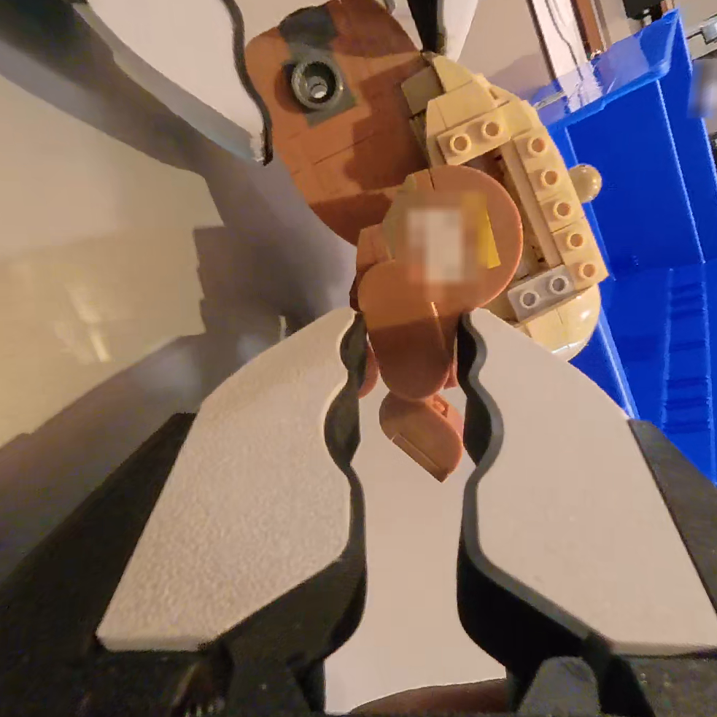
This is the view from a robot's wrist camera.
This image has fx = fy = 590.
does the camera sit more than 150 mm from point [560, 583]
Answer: nope
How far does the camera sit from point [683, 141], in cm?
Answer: It's 45.2 cm away.
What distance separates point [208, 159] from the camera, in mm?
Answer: Somewhere near 162 mm.
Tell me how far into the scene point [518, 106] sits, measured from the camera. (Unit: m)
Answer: Its depth is about 0.138 m.
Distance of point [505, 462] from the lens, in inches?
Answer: It's roughly 3.3 in from the lens.
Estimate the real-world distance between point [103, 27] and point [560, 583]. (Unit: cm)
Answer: Around 12.0 cm.
